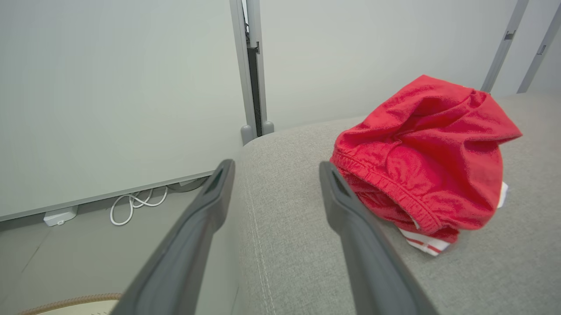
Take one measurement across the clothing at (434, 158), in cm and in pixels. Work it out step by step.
Real span ≈ 15.4 cm
Opposite edges: (387, 100), (487, 222)
Span in pixels = sqrt((487 - 387)^2 + (222 - 100)^2) = 158 px
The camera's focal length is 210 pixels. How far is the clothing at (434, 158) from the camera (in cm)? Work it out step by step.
Distance = focal length * real span / span in pixels = 210 * 15.4 / 158 = 20.5 cm
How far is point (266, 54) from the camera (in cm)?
63.8
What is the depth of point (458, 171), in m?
0.196
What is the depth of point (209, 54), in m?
0.595
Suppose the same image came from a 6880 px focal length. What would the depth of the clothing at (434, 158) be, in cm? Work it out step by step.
Distance = focal length * real span / span in pixels = 6880 * 15.4 / 158 = 670.6 cm
